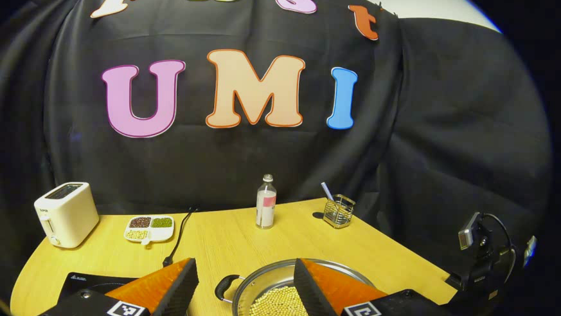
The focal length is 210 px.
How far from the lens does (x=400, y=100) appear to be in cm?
85.0

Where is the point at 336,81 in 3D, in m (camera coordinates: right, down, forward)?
(0.237, -0.353, 0.770)

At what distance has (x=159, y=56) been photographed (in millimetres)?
529

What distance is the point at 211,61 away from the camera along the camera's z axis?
1.948ft

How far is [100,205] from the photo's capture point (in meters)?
0.552

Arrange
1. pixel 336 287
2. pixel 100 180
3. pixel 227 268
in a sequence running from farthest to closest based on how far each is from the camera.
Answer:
pixel 100 180, pixel 227 268, pixel 336 287

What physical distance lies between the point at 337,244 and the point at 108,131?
0.859 m

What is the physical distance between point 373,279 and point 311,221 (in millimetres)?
328

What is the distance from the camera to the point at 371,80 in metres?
0.817

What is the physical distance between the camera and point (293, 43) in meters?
0.679

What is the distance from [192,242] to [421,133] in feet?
3.205

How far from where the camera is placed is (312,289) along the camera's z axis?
3.97 inches

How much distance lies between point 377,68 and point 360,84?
16.7cm

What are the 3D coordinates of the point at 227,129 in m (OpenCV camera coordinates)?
(-0.177, -0.113, 0.670)

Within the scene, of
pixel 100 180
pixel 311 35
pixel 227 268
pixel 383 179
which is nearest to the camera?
pixel 227 268

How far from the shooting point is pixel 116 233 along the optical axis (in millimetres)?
433

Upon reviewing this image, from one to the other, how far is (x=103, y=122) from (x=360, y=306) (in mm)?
822

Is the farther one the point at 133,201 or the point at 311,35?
the point at 311,35

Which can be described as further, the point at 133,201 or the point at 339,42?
the point at 339,42

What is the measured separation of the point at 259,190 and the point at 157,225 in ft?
1.132

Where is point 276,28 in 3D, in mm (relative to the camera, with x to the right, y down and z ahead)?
(11, -565, 648)

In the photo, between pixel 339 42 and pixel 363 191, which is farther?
pixel 363 191

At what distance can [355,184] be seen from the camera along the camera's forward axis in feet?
3.025
